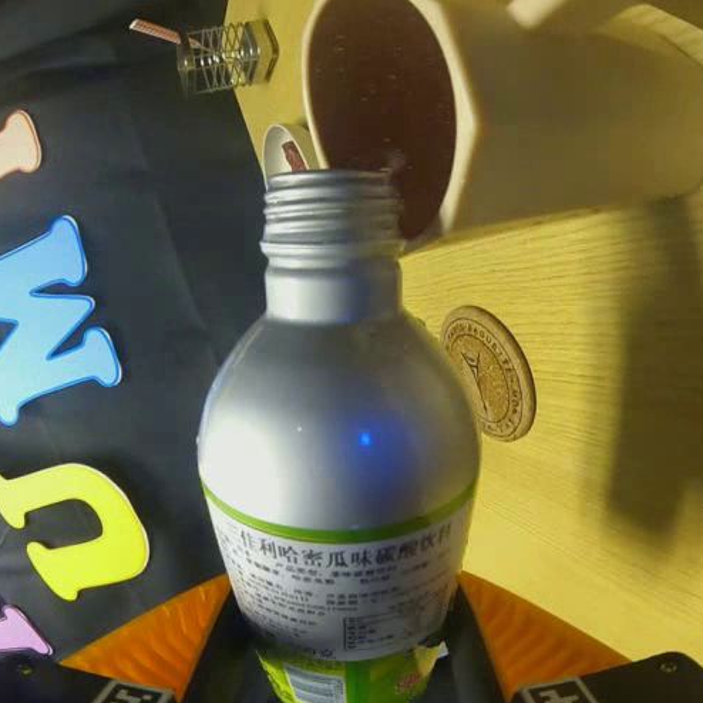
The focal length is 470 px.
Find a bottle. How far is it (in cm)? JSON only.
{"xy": [339, 444], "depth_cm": 7.8}
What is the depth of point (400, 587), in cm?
9.1
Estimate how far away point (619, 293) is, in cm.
17.8
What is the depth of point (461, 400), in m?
0.093
